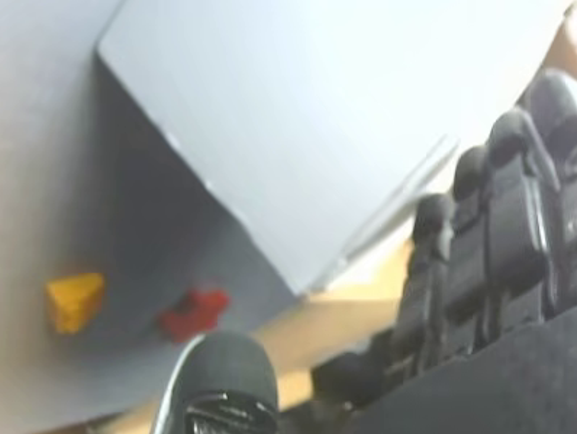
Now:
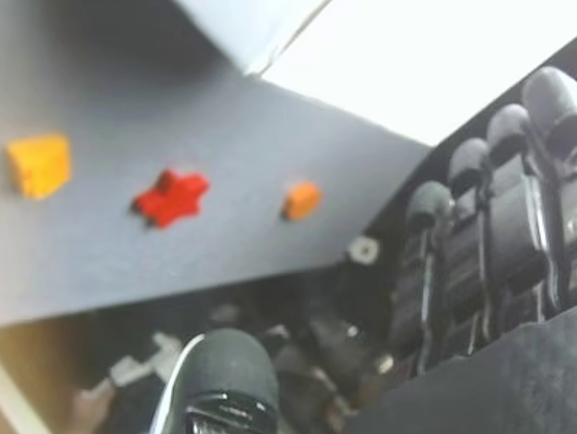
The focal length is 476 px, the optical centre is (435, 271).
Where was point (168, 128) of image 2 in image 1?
[197, 256]
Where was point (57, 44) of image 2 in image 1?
[106, 201]
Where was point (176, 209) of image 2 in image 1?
[196, 325]
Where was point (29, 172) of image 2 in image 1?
[65, 307]
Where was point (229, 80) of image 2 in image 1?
hidden
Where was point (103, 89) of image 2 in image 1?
[142, 231]
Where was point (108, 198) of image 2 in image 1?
[132, 319]
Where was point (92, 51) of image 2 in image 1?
[136, 203]
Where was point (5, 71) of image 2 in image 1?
[54, 227]
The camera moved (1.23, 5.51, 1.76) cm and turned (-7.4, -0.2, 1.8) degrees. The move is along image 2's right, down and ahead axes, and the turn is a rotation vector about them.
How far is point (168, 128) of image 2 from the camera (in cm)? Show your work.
In image 1: (197, 256)
Lens distortion: small
Without the rotation = (197, 256) rotated by (7.4, 0.2, -1.8) degrees = (195, 202)
Parallax in y = 202 - 128 = 74 px
Pixels from centre = 202 - 271 = -69 px
Depth = (focal length · move down - pixels from centre · move ahead) / parallax = (476 · 5.51 - (-69) · 1.76) / 74 = (2622.76 - (-121.44)) / 74 = 2744.2 / 74 = 37.1 cm
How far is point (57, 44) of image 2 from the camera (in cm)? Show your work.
In image 1: (106, 201)
Lens distortion: small
Without the rotation = (106, 201) rotated by (7.4, 0.2, -1.8) degrees = (97, 148)
Parallax in y = 148 - 44 = 104 px
Pixels from centre = 148 - 271 = -123 px
Depth = (focal length · move down - pixels from centre · move ahead) / parallax = (476 · 5.51 - (-123) · 1.76) / 104 = (2622.76 - (-216.48)) / 104 = 2839.24 / 104 = 27.3 cm
